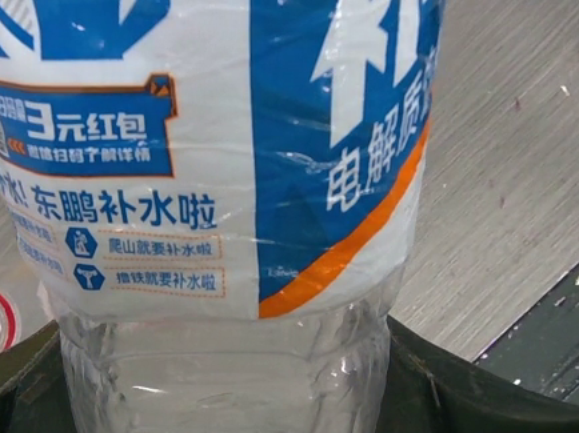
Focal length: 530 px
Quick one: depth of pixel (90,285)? ~71mm.
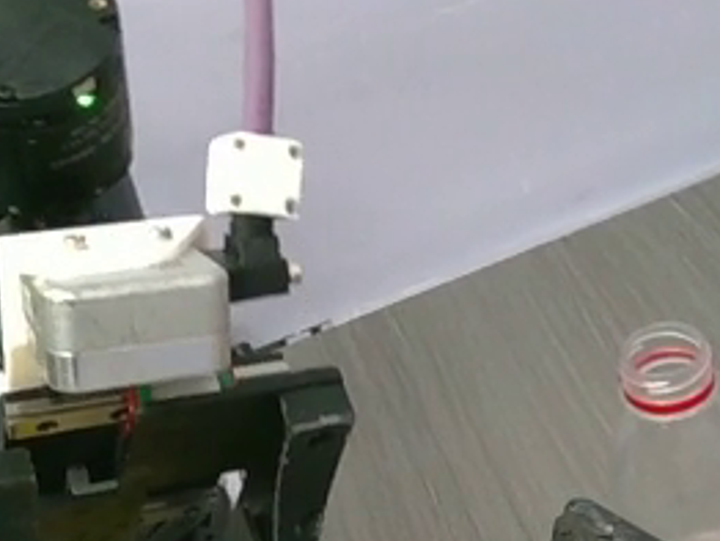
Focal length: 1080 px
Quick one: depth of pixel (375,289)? ~909mm.
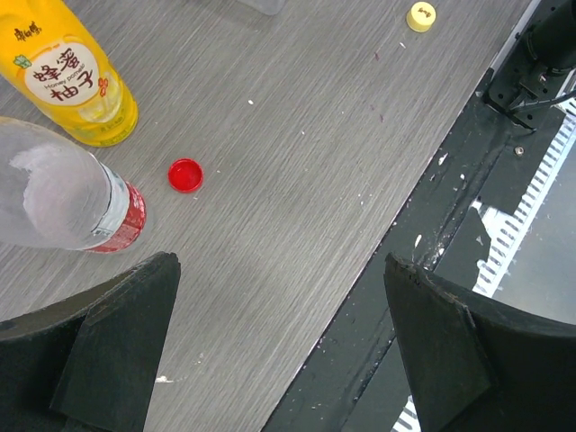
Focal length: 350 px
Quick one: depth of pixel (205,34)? ~367mm.
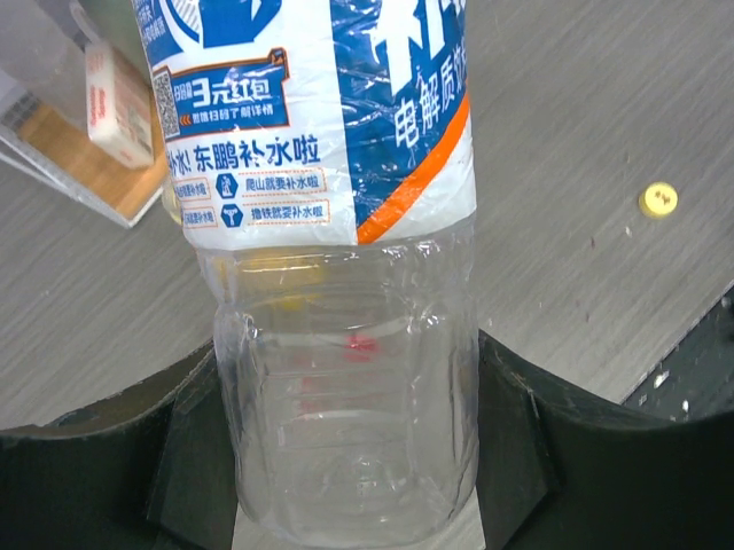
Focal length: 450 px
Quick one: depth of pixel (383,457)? ~97mm.
